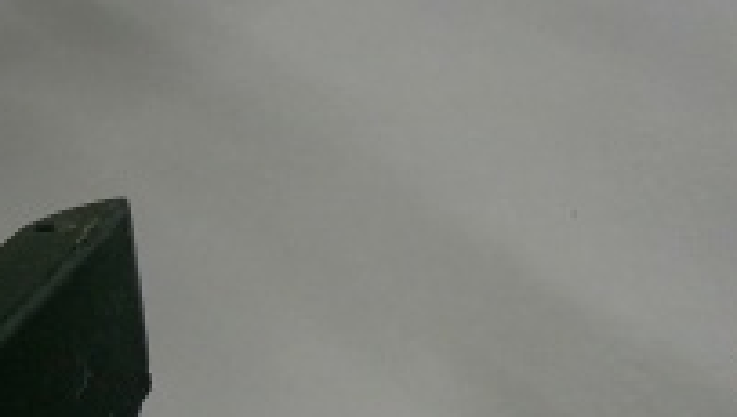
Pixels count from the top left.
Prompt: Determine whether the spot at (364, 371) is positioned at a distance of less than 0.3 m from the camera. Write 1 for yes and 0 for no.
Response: 1

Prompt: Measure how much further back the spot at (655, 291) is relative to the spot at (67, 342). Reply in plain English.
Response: Taking the spot at (67, 342) as the reference, the spot at (655, 291) is farther away by 0.087 m.

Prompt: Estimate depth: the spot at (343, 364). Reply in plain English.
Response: The spot at (343, 364) sits 0.179 m from the camera.

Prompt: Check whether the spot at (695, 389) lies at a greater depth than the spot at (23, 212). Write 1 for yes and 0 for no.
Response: 0

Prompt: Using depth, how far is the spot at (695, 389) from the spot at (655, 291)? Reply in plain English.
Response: Measured in 3D, the distance from the spot at (695, 389) to the spot at (655, 291) is 0.023 m.

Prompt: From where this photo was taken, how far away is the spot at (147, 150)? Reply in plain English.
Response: Measured from the camera, the spot at (147, 150) is 0.230 m away.

